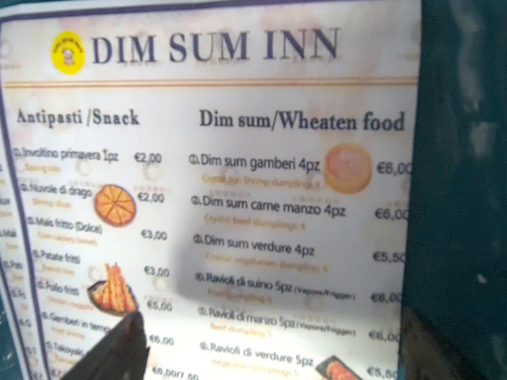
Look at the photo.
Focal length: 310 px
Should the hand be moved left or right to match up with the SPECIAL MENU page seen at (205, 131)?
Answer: Looks like left.
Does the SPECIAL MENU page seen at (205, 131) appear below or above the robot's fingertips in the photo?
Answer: The SPECIAL MENU page seen at (205, 131) appears above the robot's fingertips in the photo.
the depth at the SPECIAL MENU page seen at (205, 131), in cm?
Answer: Maybe 9.7 cm.
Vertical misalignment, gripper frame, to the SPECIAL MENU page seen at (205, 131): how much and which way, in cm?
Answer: Shift 5.0 cm up to line up.
